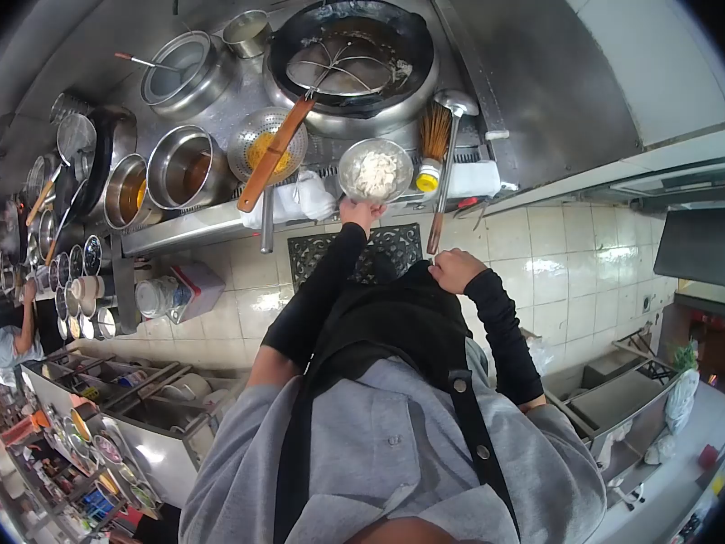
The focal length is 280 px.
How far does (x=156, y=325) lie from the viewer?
5.585 feet

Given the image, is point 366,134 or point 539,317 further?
point 539,317

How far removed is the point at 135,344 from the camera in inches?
67.76

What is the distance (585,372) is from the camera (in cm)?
148.8

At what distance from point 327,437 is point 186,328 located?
6.261ft

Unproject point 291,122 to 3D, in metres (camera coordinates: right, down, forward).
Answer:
(-0.157, -0.338, 0.548)

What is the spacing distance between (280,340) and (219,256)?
1434 millimetres

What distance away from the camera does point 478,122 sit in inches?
29.36

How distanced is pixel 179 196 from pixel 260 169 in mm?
431

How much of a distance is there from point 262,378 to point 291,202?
1.668 feet

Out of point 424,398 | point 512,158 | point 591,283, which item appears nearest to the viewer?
point 424,398

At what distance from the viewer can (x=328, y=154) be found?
2.537ft

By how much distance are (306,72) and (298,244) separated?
108.5 cm

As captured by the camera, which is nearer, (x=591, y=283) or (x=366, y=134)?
(x=366, y=134)

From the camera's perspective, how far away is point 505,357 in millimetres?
394

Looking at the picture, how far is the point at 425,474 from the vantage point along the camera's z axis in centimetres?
15.8

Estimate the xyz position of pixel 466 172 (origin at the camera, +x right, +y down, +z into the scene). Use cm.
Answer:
(28.7, -27.6, 69.7)

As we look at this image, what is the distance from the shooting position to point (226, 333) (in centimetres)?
165.2

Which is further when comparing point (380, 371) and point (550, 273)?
point (550, 273)

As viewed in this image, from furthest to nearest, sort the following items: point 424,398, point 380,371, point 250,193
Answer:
point 250,193 → point 380,371 → point 424,398

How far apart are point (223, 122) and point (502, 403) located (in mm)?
1032

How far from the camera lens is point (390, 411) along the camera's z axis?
0.729 feet

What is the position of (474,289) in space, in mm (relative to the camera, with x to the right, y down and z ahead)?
(183, 28, 429)
